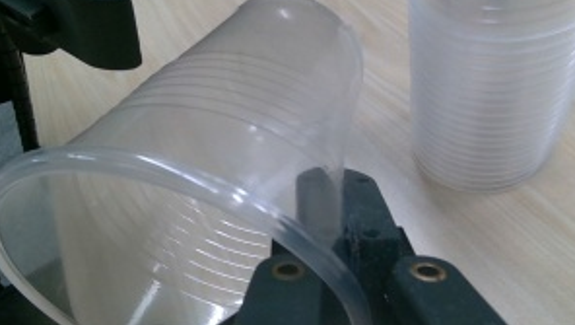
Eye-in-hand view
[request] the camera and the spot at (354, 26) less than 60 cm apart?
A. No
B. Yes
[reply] B.
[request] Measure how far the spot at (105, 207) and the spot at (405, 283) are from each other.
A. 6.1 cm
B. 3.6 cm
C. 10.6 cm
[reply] C.
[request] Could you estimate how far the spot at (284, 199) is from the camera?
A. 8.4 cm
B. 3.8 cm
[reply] A.
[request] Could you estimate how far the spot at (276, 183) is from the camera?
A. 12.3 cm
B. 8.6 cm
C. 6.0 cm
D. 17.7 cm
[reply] B.
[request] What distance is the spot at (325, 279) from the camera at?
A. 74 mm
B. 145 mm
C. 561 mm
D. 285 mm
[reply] A.
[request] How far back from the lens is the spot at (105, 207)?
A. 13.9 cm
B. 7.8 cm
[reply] A.
